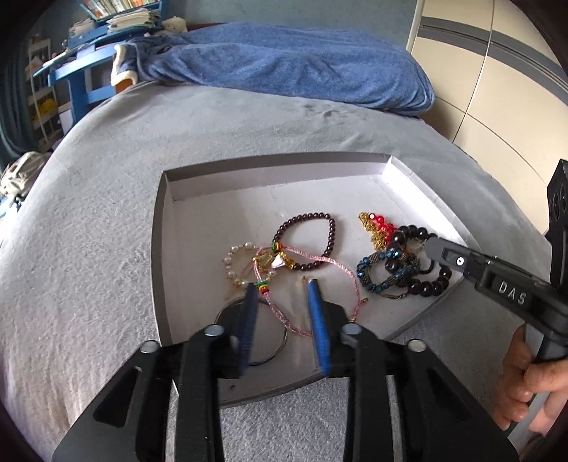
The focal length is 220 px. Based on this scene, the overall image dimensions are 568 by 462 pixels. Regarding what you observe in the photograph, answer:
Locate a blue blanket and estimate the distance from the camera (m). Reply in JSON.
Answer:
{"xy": [284, 60], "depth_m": 0.624}

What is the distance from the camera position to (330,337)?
0.075 m

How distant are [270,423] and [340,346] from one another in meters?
0.075

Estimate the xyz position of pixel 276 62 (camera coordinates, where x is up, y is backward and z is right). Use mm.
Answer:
(639, -623, -28)

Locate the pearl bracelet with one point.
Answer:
[231, 261]

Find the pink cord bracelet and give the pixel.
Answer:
(329,263)

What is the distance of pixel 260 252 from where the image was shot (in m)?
0.163

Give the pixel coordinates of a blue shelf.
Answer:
(82, 82)

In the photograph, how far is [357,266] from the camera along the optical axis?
0.567 feet

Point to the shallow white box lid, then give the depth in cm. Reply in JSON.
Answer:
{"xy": [277, 170], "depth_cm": 22.6}

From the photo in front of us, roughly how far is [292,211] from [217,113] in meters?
0.328

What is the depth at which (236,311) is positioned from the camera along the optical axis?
0.090 m

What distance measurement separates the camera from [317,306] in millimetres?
95

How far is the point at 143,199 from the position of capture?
196 mm

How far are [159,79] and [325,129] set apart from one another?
660 mm

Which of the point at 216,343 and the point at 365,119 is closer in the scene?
the point at 216,343

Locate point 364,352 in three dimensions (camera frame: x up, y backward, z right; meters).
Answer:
(-0.040, -0.063, 0.027)

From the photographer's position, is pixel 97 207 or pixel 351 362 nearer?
pixel 351 362

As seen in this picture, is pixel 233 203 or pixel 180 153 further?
pixel 180 153

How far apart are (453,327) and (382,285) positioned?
92mm

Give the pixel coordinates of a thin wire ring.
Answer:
[273, 351]

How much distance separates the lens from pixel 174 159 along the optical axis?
0.257 m

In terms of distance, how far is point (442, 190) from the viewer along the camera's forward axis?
326mm
